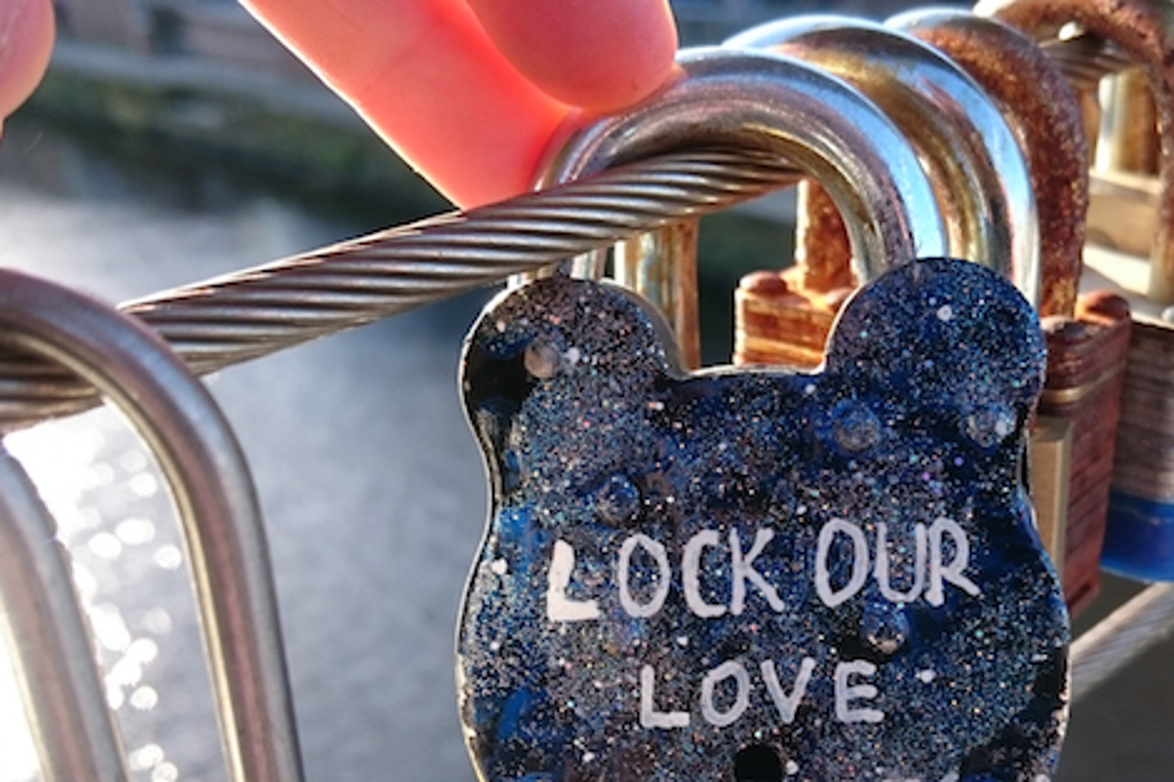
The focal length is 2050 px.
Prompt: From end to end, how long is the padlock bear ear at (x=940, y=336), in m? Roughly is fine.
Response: Around 0.02 metres long.

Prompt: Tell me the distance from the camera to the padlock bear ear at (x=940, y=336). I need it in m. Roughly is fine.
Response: Maybe 0.19 metres.

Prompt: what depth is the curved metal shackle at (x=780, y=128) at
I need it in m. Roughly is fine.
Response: I'd say 0.19 metres.

